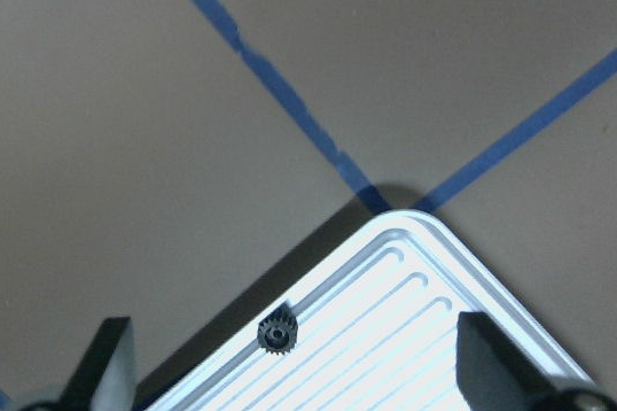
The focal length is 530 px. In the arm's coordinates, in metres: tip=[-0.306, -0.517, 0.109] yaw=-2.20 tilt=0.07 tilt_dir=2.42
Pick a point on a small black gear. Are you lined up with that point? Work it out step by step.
Small black gear: at (279, 327)
Going straight down, the gripper lands at: (276, 204)
Error right in the picture ~ 0.001 m
Error up in the picture ~ -0.069 m
Picture right, in the arm's axes = (cos(yaw), sin(yaw)) = (cos(-2.20), sin(-2.20)) = (-0.589, -0.808)
Picture up, in the arm's axes = (-sin(yaw), cos(yaw)) = (0.808, -0.589)
Move = error right * picture right + error up * picture up = 0.001 * (-0.589, -0.808) + (-0.069) * (0.808, -0.589) = (-0.056, 0.040) m
Target = tip + move = (-0.306, -0.517) + (-0.056, 0.040) = (-0.362, -0.477) m
Distance to move = sqrt((-0.056)**2 + 0.040**2) = 0.069 m
Lined up (within 0.02 m)? 0.069 >= 0.02, so no
